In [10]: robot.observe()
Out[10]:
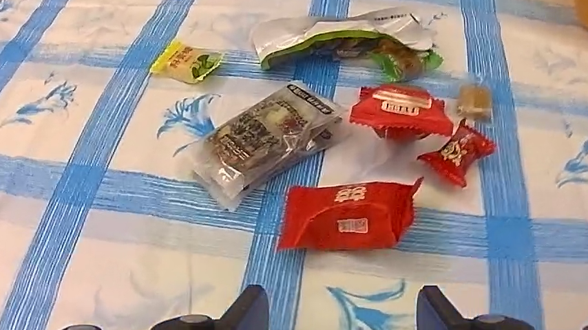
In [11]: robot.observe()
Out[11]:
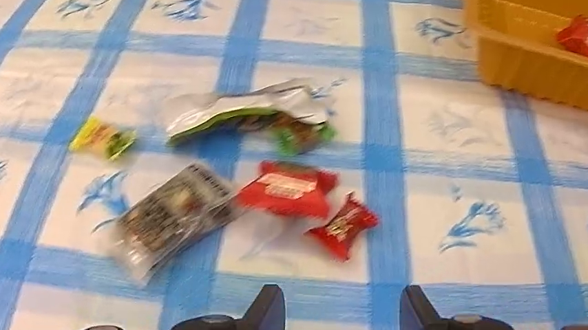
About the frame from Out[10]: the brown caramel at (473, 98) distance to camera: 12in.
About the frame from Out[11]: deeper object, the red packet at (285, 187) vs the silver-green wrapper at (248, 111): The silver-green wrapper.
